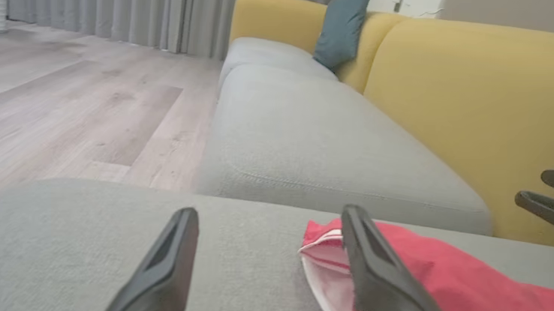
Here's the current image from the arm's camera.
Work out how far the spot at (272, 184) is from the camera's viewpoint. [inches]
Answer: Depth: 24.2 in.
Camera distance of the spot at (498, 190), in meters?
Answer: 0.755 m or so.
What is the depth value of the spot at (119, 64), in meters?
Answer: Somewhere near 2.616 m.
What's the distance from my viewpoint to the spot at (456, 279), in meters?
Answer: Close to 0.249 m.
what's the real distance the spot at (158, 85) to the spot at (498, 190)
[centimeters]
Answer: Just about 202.0 cm.
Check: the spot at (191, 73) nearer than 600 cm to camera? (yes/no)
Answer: Yes
